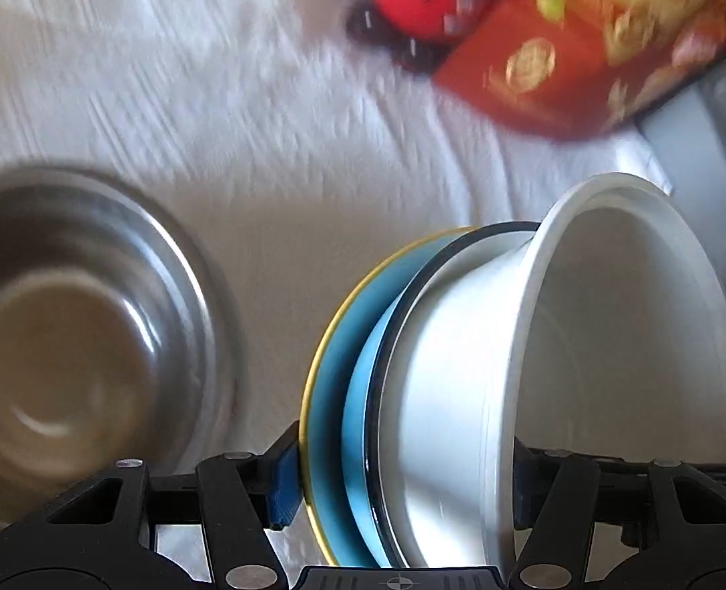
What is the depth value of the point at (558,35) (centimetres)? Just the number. 31.3
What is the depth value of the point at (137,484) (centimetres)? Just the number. 8.4
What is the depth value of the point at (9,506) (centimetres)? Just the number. 17.6
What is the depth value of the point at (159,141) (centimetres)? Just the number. 27.9
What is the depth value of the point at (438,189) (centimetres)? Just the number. 35.7
